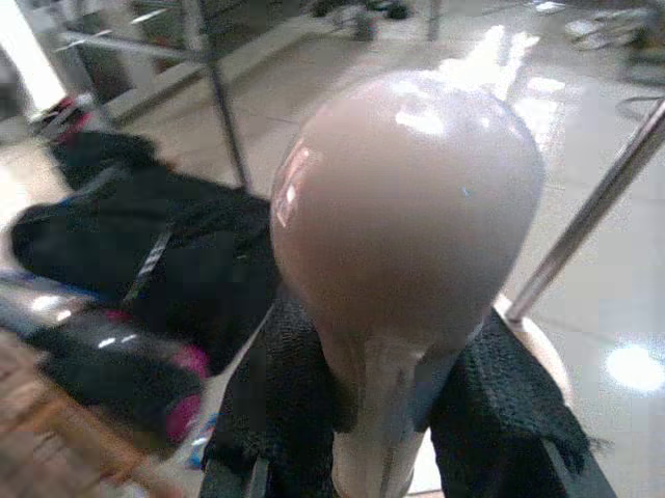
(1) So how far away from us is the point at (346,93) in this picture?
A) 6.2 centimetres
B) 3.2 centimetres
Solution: A
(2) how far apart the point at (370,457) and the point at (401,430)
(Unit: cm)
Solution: 1.3 centimetres
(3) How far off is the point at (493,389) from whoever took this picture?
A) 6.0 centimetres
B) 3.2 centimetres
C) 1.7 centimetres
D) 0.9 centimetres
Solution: A
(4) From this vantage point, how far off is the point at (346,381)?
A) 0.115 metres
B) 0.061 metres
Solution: B
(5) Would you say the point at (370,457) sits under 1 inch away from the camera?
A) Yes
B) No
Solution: B
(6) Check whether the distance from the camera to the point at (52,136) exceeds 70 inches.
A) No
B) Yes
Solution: A
